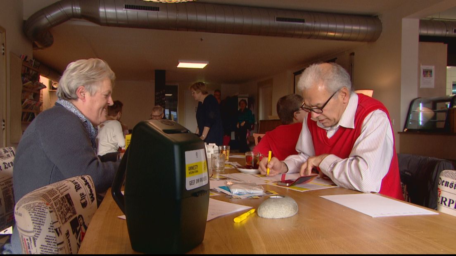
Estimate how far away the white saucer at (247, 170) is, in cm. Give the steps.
Opposite edges: (236, 168), (259, 172)
Real span ≈ 14.7 cm
Span in pixels = √((259 - 236)² + (172 - 168)²) = 23 px
Focal length ≈ 330 px
Depth = focal length × real span / span in pixels = 330 × 14.7 / 23 = 210.9 cm
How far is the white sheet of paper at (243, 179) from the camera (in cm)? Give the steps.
Opposite edges: (221, 174), (266, 181)
Real span ≈ 25.9 cm
Span in pixels = √((266 - 221)² + (181 - 174)²) = 46 px
Depth = focal length × real span / span in pixels = 330 × 25.9 / 46 = 185.8 cm
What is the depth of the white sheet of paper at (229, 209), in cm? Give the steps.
Opposite edges: (208, 203), (251, 208)
Real span ≈ 14.9 cm
Span in pixels = √((251 - 208)² + (208 - 203)²) = 43 px
Depth = focal length × real span / span in pixels = 330 × 14.9 / 43 = 114.3 cm
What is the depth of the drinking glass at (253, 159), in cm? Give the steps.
Opposite edges: (253, 151), (253, 168)
Real span ≈ 11.8 cm
Span in pixels = 168 - 151 = 17 px
Depth = focal length × real span / span in pixels = 330 × 11.8 / 17 = 229.1 cm
